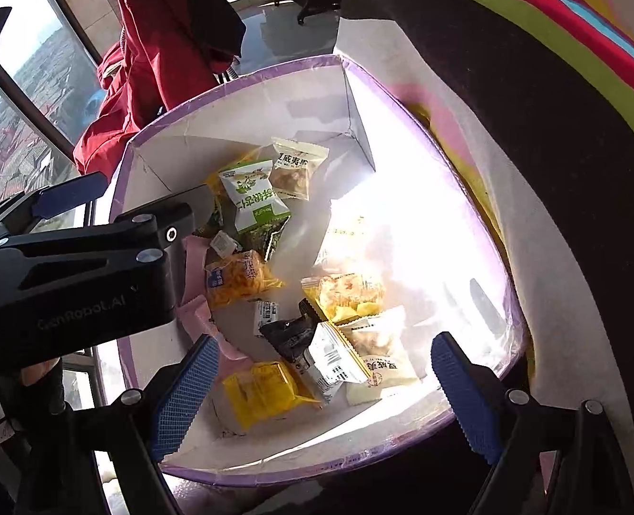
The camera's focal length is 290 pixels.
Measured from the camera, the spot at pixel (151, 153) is 26.8 cm away.
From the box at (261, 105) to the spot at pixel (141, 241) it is 25.5 cm.
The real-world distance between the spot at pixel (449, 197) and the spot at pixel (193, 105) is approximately 25.6 cm.
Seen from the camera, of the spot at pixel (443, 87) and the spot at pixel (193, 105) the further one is the spot at pixel (193, 105).
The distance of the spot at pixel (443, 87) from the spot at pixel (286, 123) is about 24.2 cm.
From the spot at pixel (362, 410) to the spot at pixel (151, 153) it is 33.0 cm.
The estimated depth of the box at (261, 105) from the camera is 28.1 cm.
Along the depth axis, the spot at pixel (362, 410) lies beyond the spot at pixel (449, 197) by 3.7 cm.
